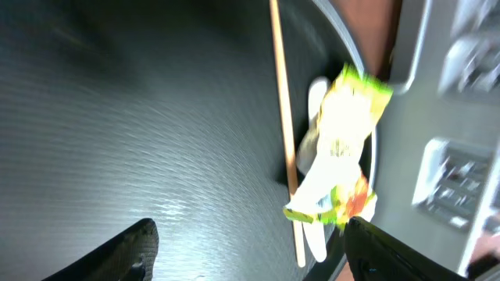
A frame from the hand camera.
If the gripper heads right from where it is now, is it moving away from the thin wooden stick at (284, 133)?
no
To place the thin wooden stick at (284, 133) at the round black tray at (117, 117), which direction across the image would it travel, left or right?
left
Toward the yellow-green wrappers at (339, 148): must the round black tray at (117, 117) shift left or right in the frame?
right
